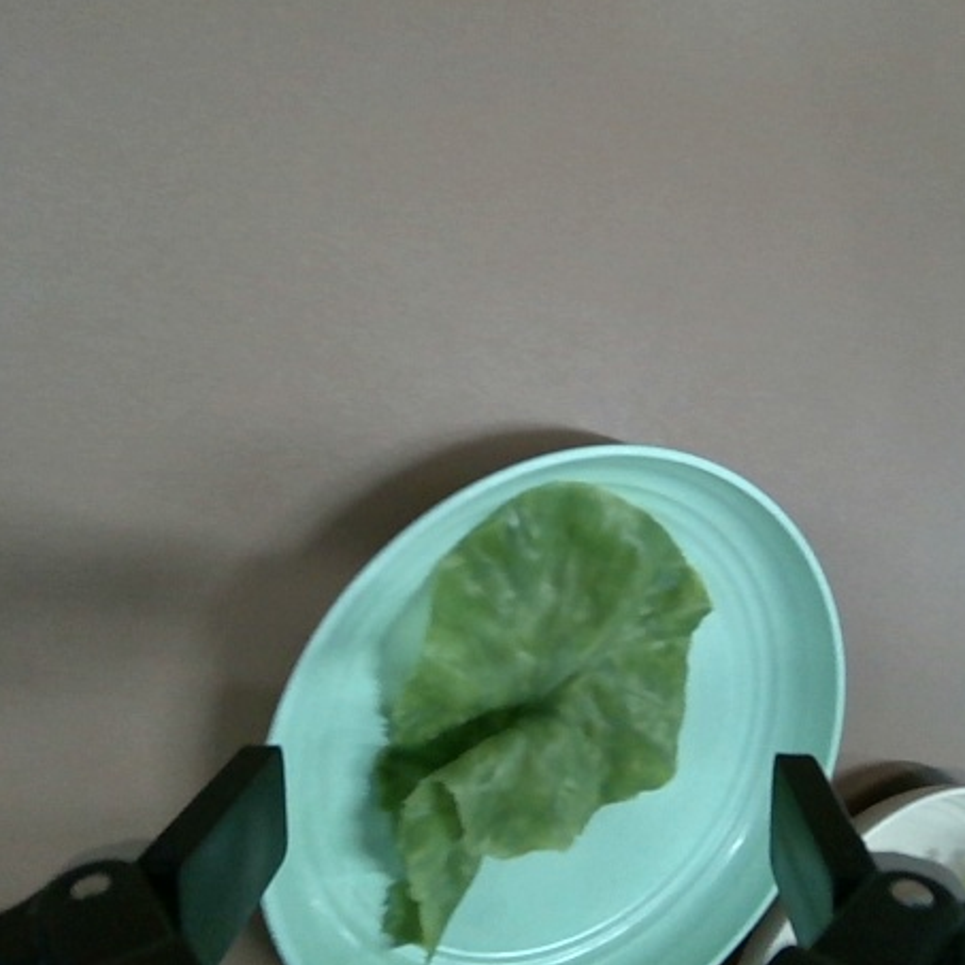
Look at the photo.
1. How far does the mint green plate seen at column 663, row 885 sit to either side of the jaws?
right by 1.6 inches
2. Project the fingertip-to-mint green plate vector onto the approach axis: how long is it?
5.2 inches
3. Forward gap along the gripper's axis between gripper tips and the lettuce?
3.3 inches
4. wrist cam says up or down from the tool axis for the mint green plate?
down
